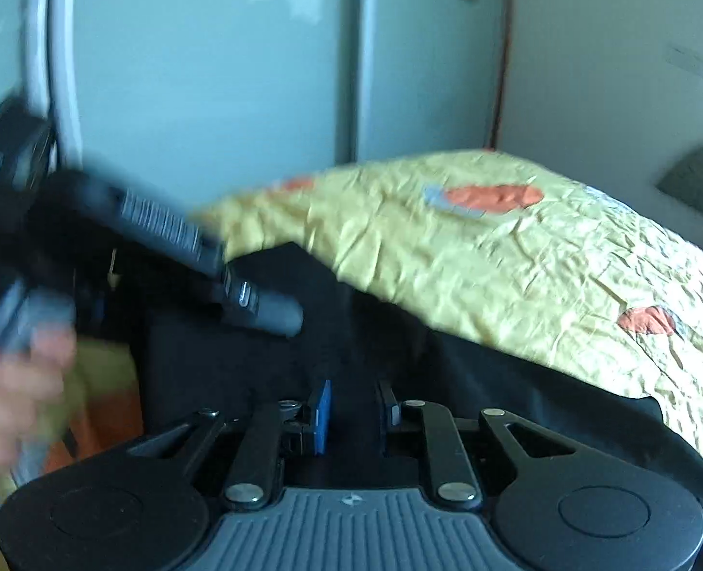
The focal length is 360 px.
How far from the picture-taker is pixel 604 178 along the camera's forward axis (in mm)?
1107

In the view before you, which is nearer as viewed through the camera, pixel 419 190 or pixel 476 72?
pixel 419 190

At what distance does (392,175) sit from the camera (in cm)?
49.0

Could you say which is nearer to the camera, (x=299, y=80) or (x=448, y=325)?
(x=448, y=325)

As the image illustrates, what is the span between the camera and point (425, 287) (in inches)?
11.05

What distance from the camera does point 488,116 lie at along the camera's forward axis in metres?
1.313

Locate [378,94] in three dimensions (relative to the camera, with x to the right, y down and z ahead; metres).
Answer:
(0.071, -0.521, 0.887)

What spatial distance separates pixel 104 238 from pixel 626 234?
59.2 cm

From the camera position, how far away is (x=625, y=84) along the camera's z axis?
0.885 m

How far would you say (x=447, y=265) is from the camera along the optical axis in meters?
0.310

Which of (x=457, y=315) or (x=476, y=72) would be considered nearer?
(x=457, y=315)

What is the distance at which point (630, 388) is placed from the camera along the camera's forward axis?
19.6cm

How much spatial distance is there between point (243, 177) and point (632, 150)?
1325mm

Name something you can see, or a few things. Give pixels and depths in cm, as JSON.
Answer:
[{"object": "pants", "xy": [453, 379], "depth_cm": 18.4}, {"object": "bedspread", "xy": [501, 254], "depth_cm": 33.2}, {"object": "pale cabinet", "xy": [210, 74], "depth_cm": 63.7}]

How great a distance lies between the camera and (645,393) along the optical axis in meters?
0.191

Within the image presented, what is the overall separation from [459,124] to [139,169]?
1.062m

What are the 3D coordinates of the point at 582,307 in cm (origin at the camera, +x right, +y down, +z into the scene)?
(20.2, 1.7, 27.1)

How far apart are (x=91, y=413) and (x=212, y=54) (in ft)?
2.416
